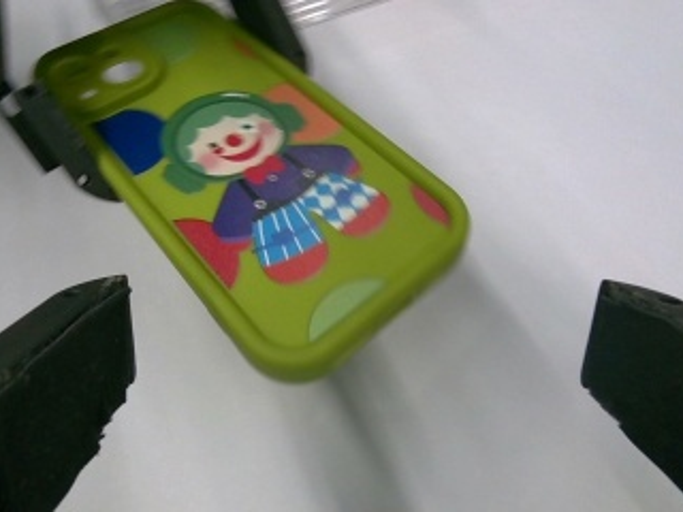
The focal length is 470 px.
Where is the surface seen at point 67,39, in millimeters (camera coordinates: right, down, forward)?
(-191, -151, 309)

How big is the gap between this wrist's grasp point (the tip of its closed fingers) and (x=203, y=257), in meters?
0.041

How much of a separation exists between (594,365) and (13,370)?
0.309ft

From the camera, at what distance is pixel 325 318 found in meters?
0.118

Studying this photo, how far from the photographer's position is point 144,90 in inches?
6.00

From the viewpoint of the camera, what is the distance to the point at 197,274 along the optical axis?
0.391 feet

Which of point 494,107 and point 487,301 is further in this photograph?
point 494,107

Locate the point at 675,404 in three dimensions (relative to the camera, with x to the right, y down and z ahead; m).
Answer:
(0.051, 0.023, 0.075)

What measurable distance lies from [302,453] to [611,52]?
27.7 centimetres

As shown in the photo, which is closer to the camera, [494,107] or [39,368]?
[39,368]

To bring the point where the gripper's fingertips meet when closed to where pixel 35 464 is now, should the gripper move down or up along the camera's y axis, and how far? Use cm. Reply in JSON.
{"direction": "down", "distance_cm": 2.1}

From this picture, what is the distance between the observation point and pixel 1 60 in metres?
0.120

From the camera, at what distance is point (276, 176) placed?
139mm

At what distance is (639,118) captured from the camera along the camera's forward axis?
0.814 ft

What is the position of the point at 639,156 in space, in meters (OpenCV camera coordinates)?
(0.145, -0.048, 0.234)

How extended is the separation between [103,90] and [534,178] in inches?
7.54

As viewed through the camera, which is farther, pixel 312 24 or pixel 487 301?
pixel 312 24

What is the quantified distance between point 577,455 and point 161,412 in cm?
15.4

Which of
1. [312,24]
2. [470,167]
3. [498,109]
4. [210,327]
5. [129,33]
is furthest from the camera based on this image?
[312,24]

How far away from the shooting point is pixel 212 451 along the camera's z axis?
170 mm

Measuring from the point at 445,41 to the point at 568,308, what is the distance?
183 millimetres

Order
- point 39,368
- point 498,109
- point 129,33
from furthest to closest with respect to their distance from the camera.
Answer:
1. point 498,109
2. point 129,33
3. point 39,368

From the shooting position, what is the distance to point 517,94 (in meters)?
0.261

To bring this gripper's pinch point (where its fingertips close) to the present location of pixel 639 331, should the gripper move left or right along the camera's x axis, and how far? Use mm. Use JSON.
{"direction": "right", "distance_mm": 47}

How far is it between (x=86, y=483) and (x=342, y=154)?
15.1 cm

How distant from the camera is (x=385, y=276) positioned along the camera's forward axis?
0.124 m

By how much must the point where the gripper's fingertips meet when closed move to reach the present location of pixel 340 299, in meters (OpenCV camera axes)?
(-0.002, 0.005, 0.008)
